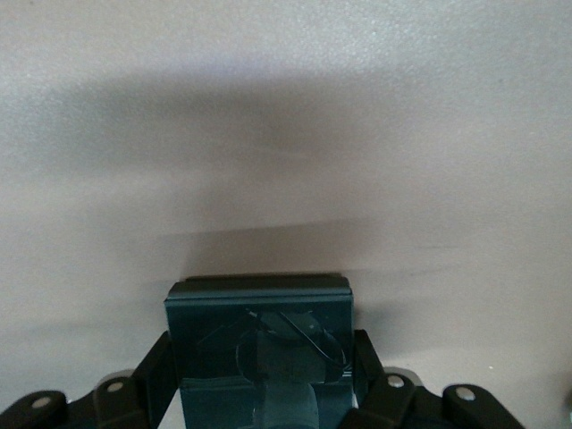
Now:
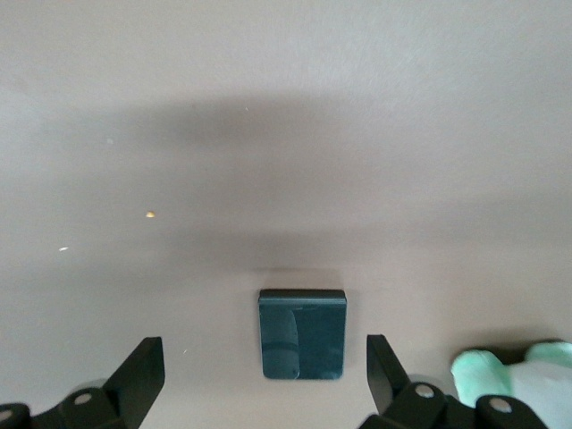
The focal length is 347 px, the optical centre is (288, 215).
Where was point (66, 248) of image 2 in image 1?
out of view
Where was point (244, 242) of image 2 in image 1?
[142, 184]
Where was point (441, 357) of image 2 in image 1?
[546, 396]
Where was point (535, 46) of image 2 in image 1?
out of view
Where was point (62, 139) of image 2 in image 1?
out of view
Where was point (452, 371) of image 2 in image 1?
out of view
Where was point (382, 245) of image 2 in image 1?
[439, 175]
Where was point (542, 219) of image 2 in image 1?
out of view
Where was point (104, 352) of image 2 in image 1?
out of view
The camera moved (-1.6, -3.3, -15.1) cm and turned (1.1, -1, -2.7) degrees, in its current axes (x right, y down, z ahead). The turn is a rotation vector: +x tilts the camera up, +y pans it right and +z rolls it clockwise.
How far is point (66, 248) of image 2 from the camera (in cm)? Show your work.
In image 1: out of view, so can't triangulate
Depth ≈ 29.0 cm
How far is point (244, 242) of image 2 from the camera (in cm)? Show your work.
In image 1: (142, 184)
Lens distortion: small
With the camera's turn undone = (142, 184) rotated by (-1.1, 1, 2.7) degrees = (151, 184)
Parallax in x = 151 − 244 = -93 px
Pixels from centre = 151 − 288 = -137 px
Depth = (focal length × move right − pixels from centre × move ahead) / parallax = (347 × (-1.6) − (-137) × (-15.1)) / (-93) = (-555.2 − 2068.7) / (-93) = -2623.9 / (-93) = 28.2 cm
